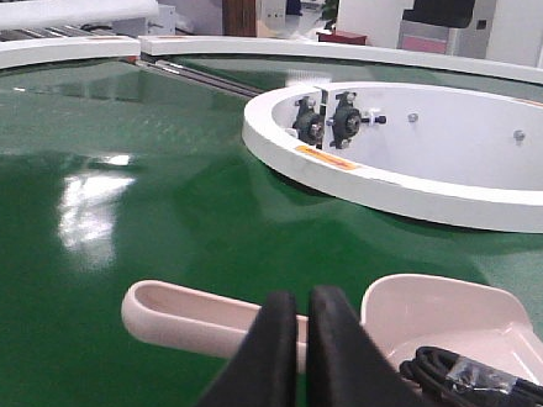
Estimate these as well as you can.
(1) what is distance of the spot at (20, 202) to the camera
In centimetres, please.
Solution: Around 58.4 cm
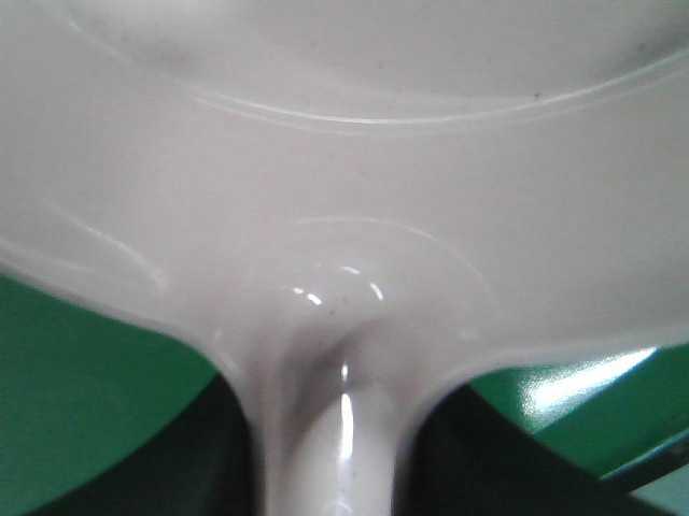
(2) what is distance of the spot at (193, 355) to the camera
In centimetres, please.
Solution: Around 19.3 cm
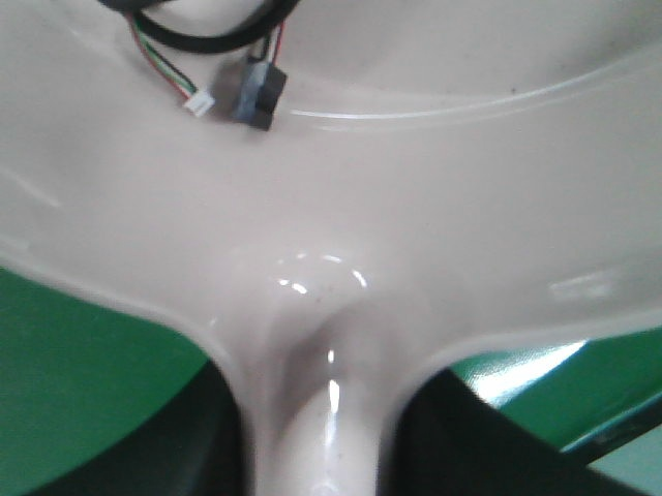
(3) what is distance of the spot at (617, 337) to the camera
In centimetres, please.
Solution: Around 18.2 cm
